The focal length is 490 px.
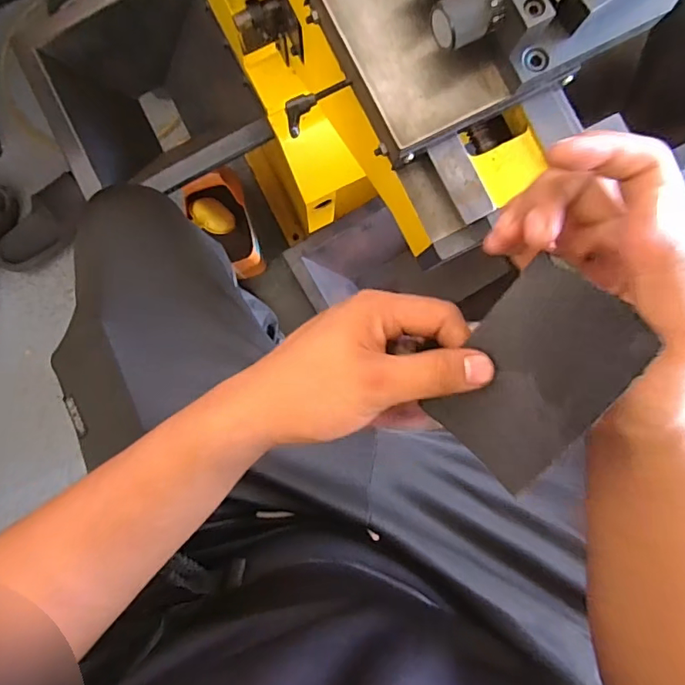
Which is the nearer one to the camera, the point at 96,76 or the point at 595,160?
the point at 595,160

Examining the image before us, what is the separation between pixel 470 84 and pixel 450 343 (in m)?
0.21

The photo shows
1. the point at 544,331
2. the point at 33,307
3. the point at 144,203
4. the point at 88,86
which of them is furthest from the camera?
the point at 33,307

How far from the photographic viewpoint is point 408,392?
25.3 centimetres

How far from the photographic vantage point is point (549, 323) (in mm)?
239

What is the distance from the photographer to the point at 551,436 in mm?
245

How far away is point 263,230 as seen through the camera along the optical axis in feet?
3.26

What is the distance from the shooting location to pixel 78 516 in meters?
0.27

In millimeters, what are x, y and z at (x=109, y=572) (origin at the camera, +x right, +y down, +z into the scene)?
(-124, 122, 263)

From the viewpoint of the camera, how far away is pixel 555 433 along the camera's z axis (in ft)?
0.80

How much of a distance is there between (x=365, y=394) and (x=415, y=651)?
0.15 metres

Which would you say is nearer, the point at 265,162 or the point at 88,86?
the point at 88,86

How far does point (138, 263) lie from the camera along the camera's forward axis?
16.37 inches

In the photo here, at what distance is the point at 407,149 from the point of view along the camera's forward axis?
0.36m

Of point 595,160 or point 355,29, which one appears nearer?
point 595,160

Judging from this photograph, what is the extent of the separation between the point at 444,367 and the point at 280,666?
0.17 meters

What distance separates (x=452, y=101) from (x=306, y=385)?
244 millimetres

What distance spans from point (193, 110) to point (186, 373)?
49.5 centimetres

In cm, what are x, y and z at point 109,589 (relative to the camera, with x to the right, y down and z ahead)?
(-12.9, 13.6, 27.3)

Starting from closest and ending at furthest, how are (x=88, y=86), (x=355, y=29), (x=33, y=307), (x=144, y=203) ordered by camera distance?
(x=355, y=29), (x=144, y=203), (x=88, y=86), (x=33, y=307)

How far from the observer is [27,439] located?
108.4 centimetres

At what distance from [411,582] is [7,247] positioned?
96.0 cm

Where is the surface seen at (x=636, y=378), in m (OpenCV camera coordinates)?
(0.121, 0.014, 0.211)
